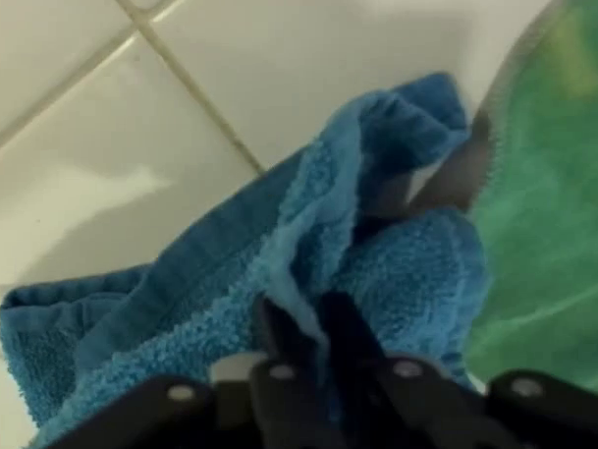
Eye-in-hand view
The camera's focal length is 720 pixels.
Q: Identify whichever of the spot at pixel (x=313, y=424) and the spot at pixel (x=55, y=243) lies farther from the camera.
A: The spot at pixel (x=55, y=243).
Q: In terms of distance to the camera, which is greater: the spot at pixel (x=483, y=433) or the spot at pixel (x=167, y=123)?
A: The spot at pixel (x=167, y=123).
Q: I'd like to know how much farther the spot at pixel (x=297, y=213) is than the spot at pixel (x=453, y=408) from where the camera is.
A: 45mm.
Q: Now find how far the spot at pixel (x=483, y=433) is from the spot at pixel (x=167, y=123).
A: 129mm.
